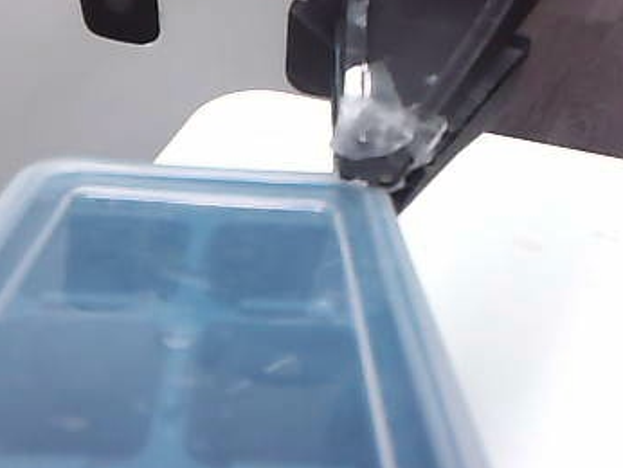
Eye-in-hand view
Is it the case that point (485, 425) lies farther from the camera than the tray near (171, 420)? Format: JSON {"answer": true}
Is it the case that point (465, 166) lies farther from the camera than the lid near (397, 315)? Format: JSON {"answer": true}
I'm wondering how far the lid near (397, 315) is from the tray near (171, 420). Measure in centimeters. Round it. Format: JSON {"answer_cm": 4}
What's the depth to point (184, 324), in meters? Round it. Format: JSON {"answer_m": 0.14}
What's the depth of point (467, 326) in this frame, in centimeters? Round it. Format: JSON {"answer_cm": 42}
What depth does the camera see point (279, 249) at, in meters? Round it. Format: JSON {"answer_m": 0.14}
